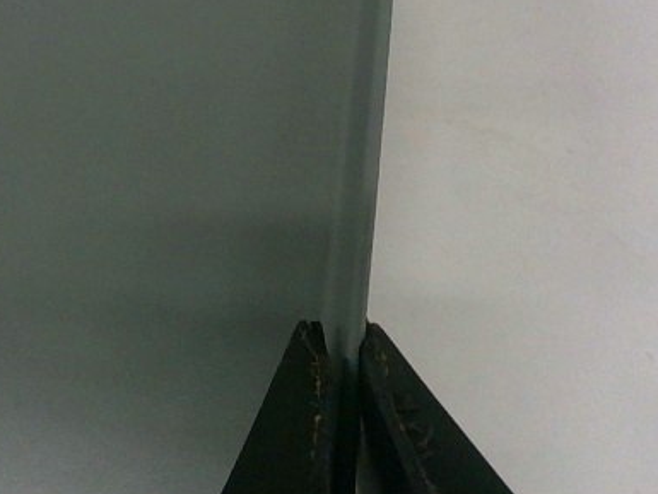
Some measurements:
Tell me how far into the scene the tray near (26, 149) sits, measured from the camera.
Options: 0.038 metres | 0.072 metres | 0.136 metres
0.136 metres
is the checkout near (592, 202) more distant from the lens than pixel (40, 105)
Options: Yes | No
Yes
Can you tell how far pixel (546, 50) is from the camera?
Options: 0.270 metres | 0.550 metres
0.270 metres
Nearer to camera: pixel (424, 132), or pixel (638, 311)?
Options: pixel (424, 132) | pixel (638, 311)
pixel (638, 311)
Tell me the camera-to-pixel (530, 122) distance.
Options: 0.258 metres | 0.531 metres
0.258 metres
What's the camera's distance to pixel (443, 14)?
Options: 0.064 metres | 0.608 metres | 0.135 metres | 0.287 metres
0.287 metres
